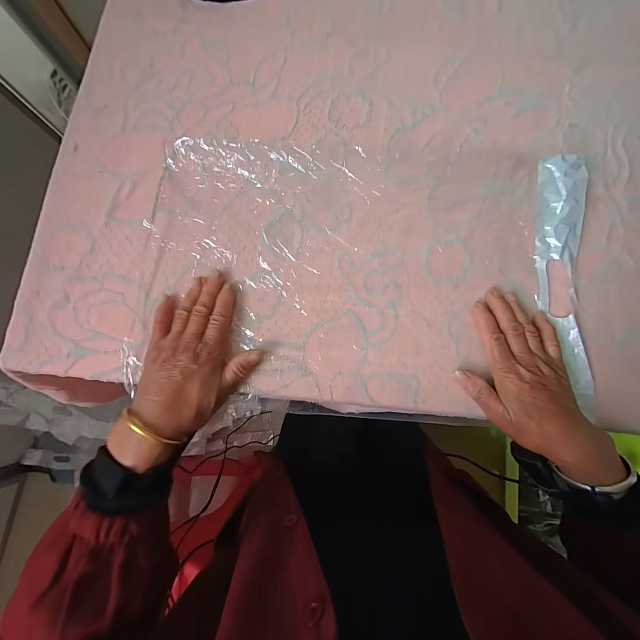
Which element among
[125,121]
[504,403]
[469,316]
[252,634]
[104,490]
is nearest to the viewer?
[252,634]

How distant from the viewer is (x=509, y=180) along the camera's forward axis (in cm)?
31.9

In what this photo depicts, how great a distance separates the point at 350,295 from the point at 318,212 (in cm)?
10.8

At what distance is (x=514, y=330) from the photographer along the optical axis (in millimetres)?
283

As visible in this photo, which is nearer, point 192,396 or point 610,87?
point 192,396

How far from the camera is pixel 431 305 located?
30.7 cm

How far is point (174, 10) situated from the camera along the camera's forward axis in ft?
1.201

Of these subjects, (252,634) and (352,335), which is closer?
(252,634)

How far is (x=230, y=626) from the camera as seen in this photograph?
0.665 ft

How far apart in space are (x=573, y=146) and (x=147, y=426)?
571 millimetres

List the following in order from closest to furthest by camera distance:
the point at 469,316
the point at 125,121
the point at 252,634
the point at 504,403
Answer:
1. the point at 252,634
2. the point at 504,403
3. the point at 469,316
4. the point at 125,121

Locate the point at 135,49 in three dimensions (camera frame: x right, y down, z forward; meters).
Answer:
(-0.238, -0.349, 0.352)

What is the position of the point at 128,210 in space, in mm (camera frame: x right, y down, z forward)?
(-222, -127, 315)

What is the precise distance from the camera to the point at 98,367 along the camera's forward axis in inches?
11.27

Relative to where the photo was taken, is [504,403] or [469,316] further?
[469,316]

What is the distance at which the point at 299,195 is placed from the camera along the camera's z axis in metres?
0.324

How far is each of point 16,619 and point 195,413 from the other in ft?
0.543

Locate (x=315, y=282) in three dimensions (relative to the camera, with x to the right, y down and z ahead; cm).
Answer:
(-0.5, -4.3, 30.9)

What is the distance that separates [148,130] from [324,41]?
0.259m

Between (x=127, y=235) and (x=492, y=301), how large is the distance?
0.415m

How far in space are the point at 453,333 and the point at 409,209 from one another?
0.152 m

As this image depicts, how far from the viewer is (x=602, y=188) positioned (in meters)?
0.335

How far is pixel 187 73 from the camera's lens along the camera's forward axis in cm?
34.9
